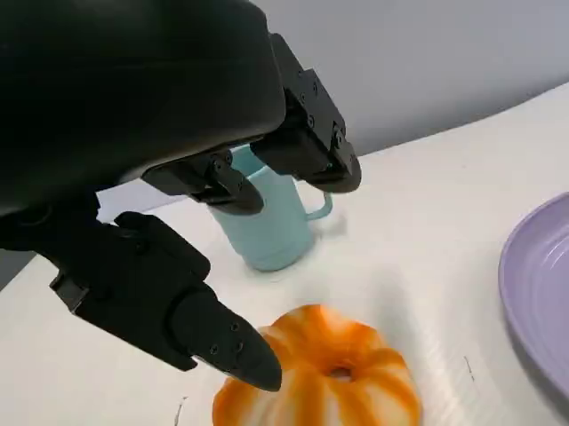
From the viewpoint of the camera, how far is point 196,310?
99 millimetres

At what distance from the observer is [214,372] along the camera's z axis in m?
0.25

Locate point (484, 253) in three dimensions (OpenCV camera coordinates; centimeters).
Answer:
(14.5, 2.9, 25.9)

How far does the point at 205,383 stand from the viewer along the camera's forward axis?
247 millimetres

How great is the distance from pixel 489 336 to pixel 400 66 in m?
0.31

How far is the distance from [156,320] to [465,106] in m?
0.45

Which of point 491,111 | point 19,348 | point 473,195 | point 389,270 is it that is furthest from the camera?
point 491,111

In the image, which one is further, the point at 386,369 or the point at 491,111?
the point at 491,111

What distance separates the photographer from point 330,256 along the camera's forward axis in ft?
1.03

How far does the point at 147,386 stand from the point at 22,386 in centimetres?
14.0

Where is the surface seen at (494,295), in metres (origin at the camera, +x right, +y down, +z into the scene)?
(0.135, 0.054, 0.228)

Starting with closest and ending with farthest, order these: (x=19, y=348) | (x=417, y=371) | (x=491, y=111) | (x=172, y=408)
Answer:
(x=417, y=371), (x=172, y=408), (x=19, y=348), (x=491, y=111)

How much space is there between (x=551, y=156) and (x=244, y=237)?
11.50 inches

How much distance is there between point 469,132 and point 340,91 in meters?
0.16

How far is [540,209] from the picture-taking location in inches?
9.24

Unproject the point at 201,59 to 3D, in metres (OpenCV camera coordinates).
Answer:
(-0.017, -0.030, 0.067)

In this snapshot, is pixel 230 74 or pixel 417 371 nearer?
pixel 230 74

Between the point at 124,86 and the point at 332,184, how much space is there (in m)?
0.12

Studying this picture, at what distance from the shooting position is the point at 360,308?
25.6 centimetres

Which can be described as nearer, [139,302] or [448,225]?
[139,302]

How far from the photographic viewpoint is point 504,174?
1.063ft

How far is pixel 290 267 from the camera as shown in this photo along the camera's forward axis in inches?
12.54

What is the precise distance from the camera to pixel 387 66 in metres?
0.40
